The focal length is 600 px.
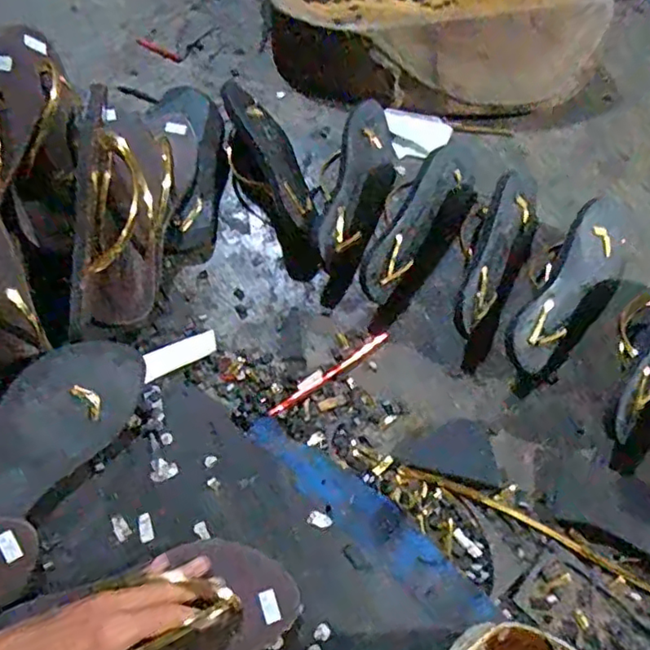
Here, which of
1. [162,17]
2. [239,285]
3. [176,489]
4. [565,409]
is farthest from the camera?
[162,17]

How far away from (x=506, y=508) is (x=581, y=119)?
58.1cm

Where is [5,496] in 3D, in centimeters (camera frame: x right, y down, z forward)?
(-27.1, 14.5, 50.5)

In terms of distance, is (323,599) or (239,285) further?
(239,285)

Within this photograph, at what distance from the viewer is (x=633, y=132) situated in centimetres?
84.9

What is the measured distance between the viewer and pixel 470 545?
1.810 feet

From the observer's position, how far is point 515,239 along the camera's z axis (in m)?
0.690

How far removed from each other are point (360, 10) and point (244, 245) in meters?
0.386

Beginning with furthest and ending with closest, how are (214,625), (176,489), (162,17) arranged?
(162,17)
(176,489)
(214,625)

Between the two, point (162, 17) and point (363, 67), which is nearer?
point (363, 67)

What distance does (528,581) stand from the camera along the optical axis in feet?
1.771

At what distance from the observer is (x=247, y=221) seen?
0.732 metres

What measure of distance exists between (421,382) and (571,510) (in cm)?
18.9

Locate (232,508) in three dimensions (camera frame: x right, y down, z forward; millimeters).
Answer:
(-84, 168, 545)

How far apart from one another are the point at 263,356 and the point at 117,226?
202mm

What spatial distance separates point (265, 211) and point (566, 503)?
46.8 cm

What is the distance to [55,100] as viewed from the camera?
0.591 m

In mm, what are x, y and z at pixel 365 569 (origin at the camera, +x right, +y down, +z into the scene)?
(36, 214, 522)

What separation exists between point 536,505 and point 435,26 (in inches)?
24.66

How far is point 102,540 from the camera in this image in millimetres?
523

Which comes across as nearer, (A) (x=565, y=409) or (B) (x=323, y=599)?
(B) (x=323, y=599)

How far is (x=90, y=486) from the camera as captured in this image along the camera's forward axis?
0.538 metres

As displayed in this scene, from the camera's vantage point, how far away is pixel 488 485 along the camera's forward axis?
582mm
